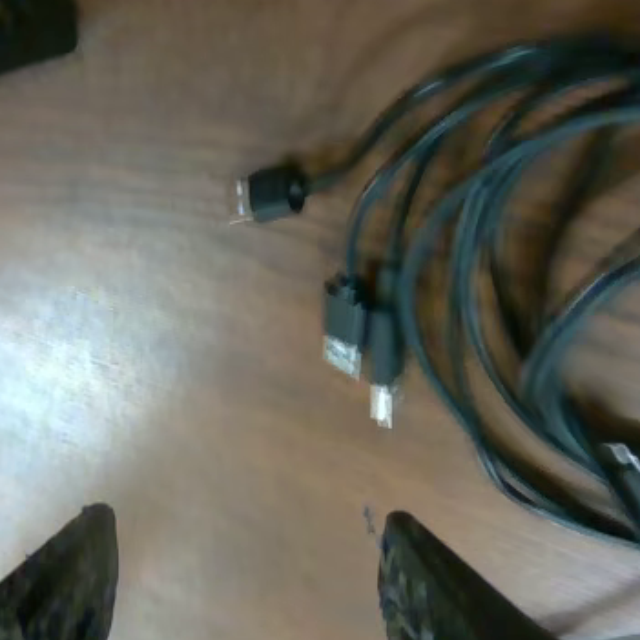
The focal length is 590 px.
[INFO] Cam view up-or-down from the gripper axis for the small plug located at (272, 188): Up.
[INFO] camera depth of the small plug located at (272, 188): 17.8cm.
